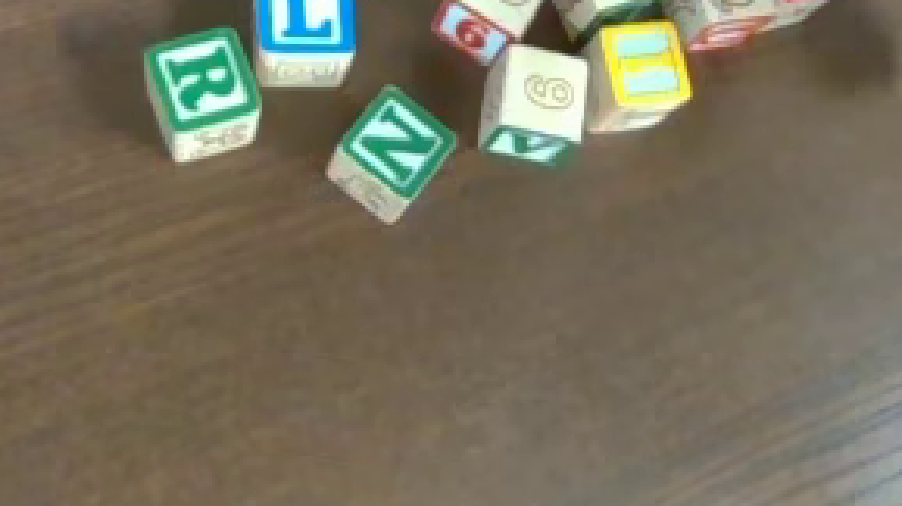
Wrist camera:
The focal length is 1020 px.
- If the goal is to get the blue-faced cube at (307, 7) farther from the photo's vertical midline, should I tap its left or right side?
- right
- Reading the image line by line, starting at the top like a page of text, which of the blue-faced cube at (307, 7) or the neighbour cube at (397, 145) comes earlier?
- the blue-faced cube
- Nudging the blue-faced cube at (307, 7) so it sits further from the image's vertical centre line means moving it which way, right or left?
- left
